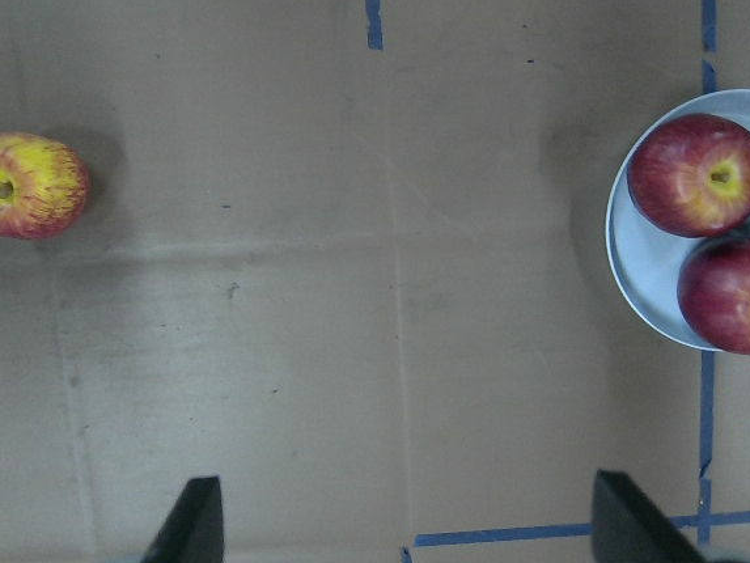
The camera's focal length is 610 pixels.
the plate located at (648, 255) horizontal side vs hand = right
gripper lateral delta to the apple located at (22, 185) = 22.0 centimeters left
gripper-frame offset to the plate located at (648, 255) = 19.9 centimeters right, then 4.2 centimeters up, then 28.6 centimeters forward
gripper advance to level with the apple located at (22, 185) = 22.2 centimeters
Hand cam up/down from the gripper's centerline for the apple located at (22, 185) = up
